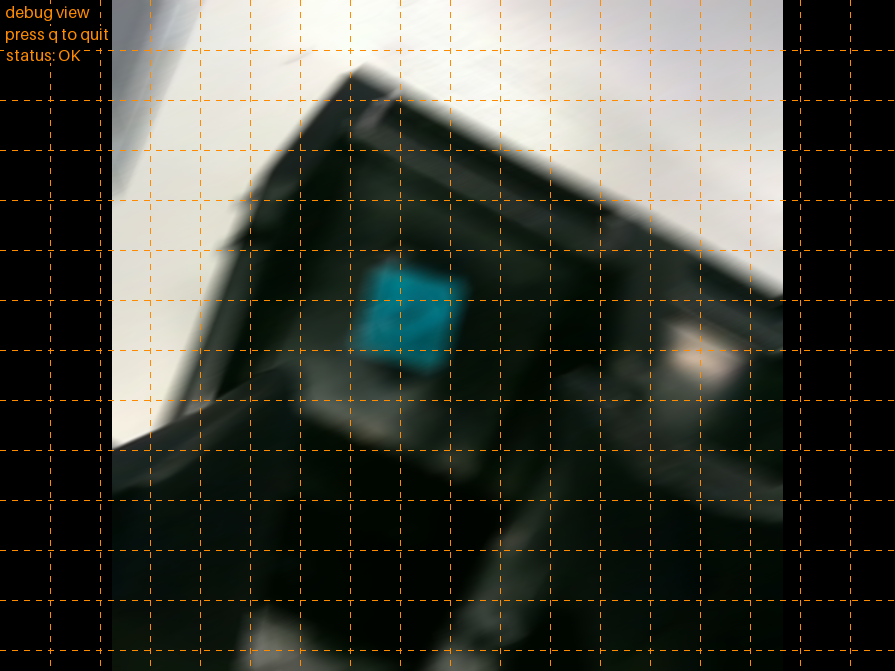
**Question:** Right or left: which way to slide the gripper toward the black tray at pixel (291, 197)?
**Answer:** Left.

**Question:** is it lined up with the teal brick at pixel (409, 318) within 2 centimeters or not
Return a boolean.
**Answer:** False

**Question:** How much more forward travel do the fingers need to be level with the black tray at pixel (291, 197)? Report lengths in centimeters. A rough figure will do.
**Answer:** 5 centimeters.

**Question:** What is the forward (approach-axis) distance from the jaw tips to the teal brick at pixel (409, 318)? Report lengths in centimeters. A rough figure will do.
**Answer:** 6 centimeters.

